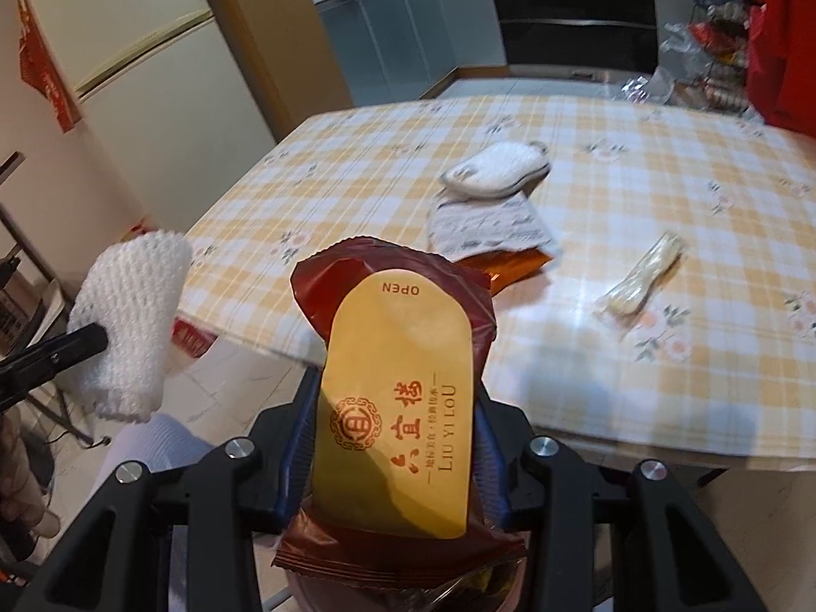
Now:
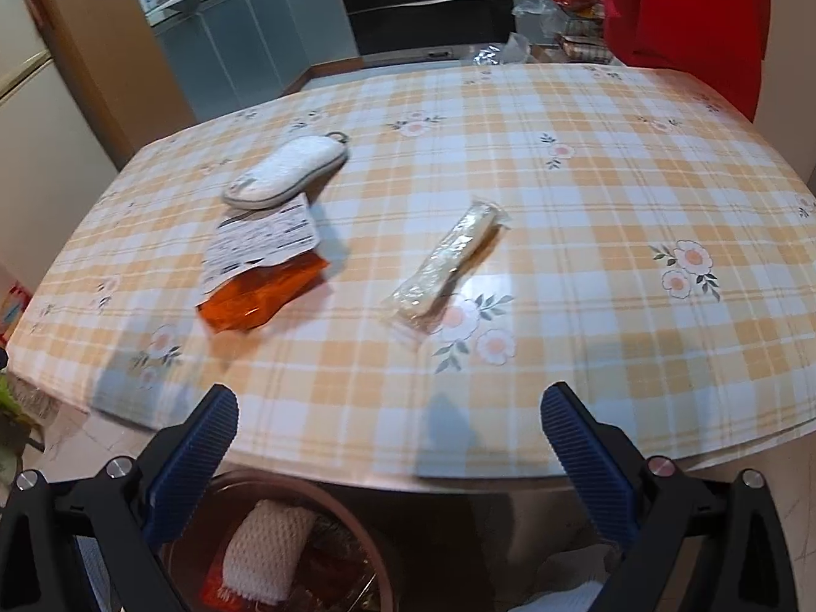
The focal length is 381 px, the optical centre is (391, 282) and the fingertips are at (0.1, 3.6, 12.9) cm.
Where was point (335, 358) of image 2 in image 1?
[556, 338]
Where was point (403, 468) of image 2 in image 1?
[606, 432]
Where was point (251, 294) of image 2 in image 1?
[485, 272]
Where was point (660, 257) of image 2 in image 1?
[789, 302]
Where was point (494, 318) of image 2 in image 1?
[677, 326]
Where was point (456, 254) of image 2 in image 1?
[654, 270]
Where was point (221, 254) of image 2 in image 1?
[449, 232]
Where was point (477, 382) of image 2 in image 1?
[664, 372]
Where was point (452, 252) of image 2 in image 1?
[651, 268]
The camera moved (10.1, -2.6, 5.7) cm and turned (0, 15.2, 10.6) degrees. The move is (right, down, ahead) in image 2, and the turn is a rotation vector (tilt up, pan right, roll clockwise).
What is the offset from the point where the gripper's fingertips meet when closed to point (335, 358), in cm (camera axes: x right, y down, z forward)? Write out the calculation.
In image 1: (556, 338)
Lens distortion: too large to triangulate
Depth ~ 26.3 cm
Right of the camera = (x - centre x) * depth / focal length = (335 - 391) * 26.3 / 381 = -3.9 cm
Down from the camera = (y - centre y) * depth / focal length = (358 - 282) * 26.3 / 381 = 5.2 cm
Offset = (right, down, depth) - fingertips = (-3.9, 5.2, 26.3) - (0.1, 3.6, 12.9) = (-4.0, 1.6, 13.4) cm
Between the fingers? no
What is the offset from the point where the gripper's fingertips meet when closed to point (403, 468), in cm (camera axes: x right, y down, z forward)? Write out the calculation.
In image 1: (606, 432)
Lens distortion: too large to triangulate
Depth ~ 20.5 cm
Right of the camera ~ 0.7 cm
Down from the camera ~ 10.9 cm
Offset = (right, down, depth) - fingertips = (0.7, 10.9, 20.5) - (0.1, 3.6, 12.9) = (0.6, 7.3, 7.6) cm
Between the fingers? no
